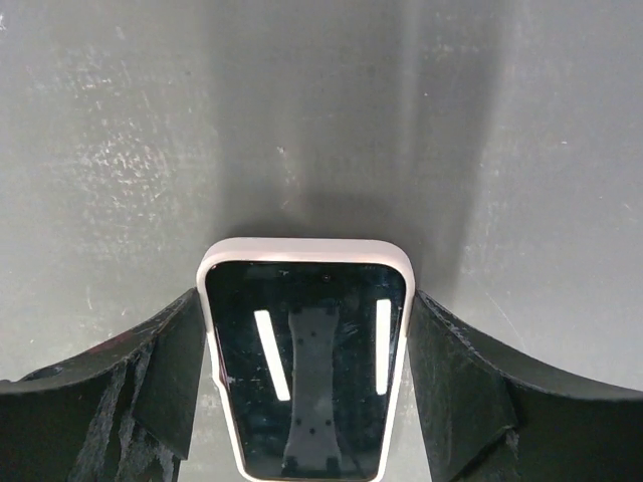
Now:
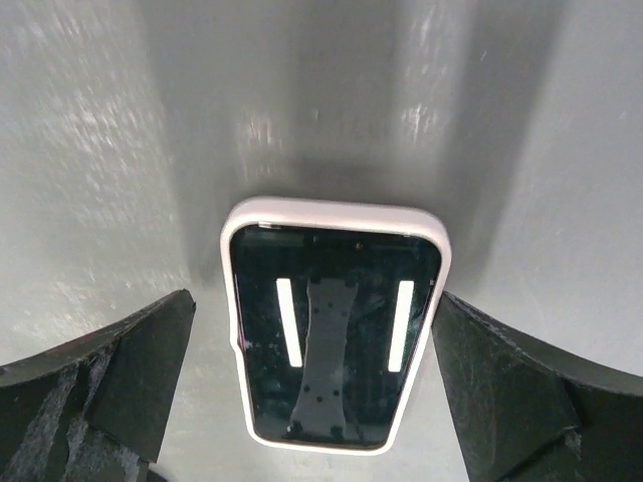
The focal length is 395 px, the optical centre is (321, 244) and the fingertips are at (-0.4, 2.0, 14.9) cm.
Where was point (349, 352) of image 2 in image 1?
[334, 381]
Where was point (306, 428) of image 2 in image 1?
[302, 463]
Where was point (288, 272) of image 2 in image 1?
[266, 305]
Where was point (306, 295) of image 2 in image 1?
[288, 326]
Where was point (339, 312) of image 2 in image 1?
[322, 341]
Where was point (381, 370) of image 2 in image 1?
[363, 397]
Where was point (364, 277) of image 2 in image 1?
[337, 306]
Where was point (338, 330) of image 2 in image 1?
[324, 358]
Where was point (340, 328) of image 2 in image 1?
[325, 357]
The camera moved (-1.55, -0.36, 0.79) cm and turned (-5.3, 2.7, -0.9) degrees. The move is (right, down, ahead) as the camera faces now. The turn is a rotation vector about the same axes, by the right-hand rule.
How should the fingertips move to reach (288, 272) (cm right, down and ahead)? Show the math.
In image 1: (266, 305)
Lens distortion: small
With the camera's turn undone = (266, 305) rotated by (5.3, -2.7, 0.9) degrees = (247, 267)
Disparity in x = 247 - 288 = -41 px
Pixels from centre = 247 - 321 = -74 px
Depth = (focal length · move right - pixels from centre · move ahead) / disparity = (395 · (-1.55) - (-74) · 0.79) / (-41) = (-612.25 - (-58.46)) / (-41) = -553.79 / (-41) = 13.5 cm
Right of the camera = (x - centre x) · depth / focal length = (288 - 321) · 13.5 / 395 = -1.1 cm
Down from the camera = (y - centre y) · depth / focal length = (272 - 244) · 13.5 / 395 = 1.0 cm
Offset = (right, down, depth) - fingertips = (-1.1, 1.0, 13.5) - (-0.4, 2.0, 14.9) = (-0.7, -1.0, -1.4) cm
Is that point where the fingertips would close? maybe
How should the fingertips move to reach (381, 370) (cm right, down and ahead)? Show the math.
In image 1: (363, 397)
Lens distortion: small
With the camera's turn undone = (363, 397) rotated by (5.3, -2.7, 0.9) degrees = (341, 356)
Disparity in x = 341 - 381 = -40 px
Pixels from centre = 341 - 321 = 20 px
Depth = (focal length · move right - pixels from centre · move ahead) / disparity = (395 · (-1.55) - 20 · 0.79) / (-40) = (-612.25 - 15.8) / (-40) = -628.05 / (-40) = 15.7 cm
Right of the camera = (x - centre x) · depth / focal length = (381 - 321) · 15.7 / 395 = 2.4 cm
Down from the camera = (y - centre y) · depth / focal length = (370 - 244) · 15.7 / 395 = 5.0 cm
Offset = (right, down, depth) - fingertips = (2.4, 5.0, 15.7) - (-0.4, 2.0, 14.9) = (2.8, 3.0, 0.8) cm
Is that point where the fingertips would close? no
